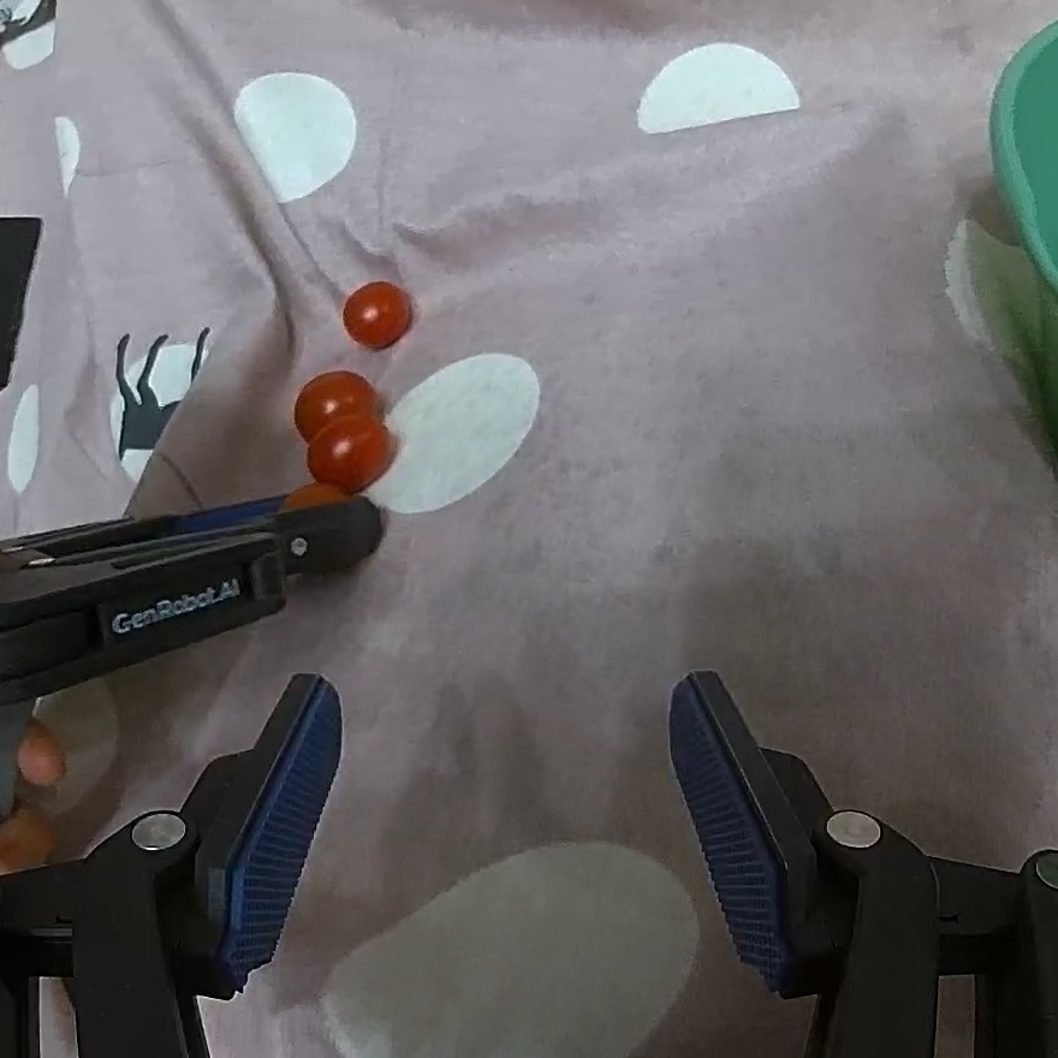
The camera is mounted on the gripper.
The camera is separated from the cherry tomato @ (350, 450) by 25.0 centimeters.
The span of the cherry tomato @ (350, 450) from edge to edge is 3.1 centimeters.
